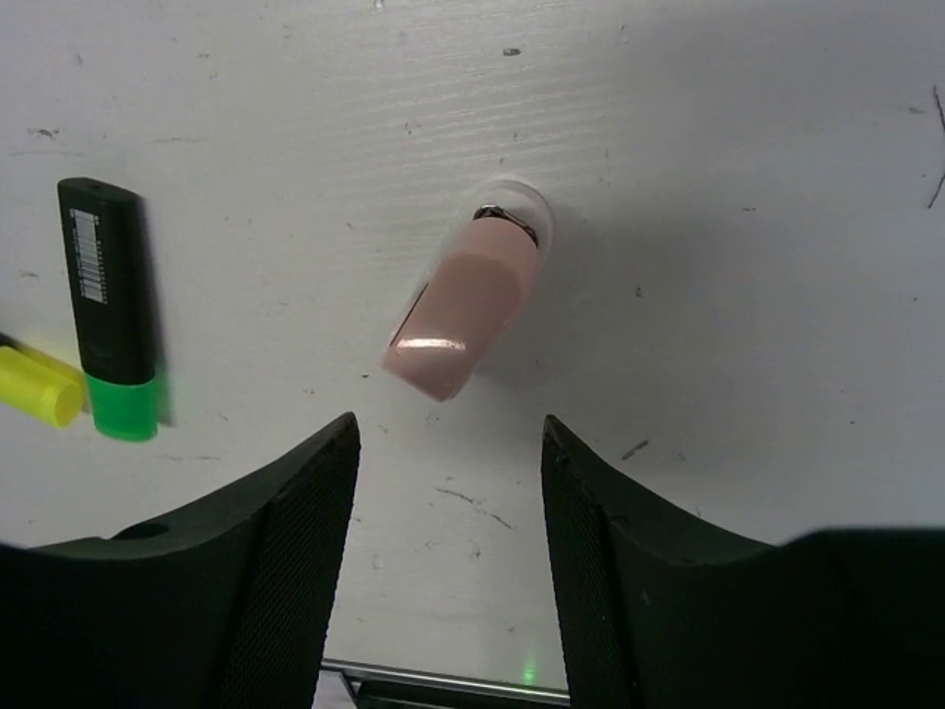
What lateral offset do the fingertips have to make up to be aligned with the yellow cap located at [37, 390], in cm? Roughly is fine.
I need to move sideways to line up with the yellow cap located at [37, 390], and the move is 17 centimetres left.

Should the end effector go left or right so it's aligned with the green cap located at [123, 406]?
The lateral correction needed for the green cap located at [123, 406] is to the left.

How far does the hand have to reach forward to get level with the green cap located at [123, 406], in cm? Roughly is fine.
To be level with the green cap located at [123, 406], the gripper must still advance 5 centimetres.

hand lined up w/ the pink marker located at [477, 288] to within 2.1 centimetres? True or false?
False.

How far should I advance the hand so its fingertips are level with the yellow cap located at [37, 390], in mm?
The remaining forward travel before the fingers are even with the yellow cap located at [37, 390] is 56 millimetres.

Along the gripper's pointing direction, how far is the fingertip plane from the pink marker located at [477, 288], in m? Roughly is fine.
The forward distance from the fingertips along the approach axis to the pink marker located at [477, 288] is 0.02 metres.

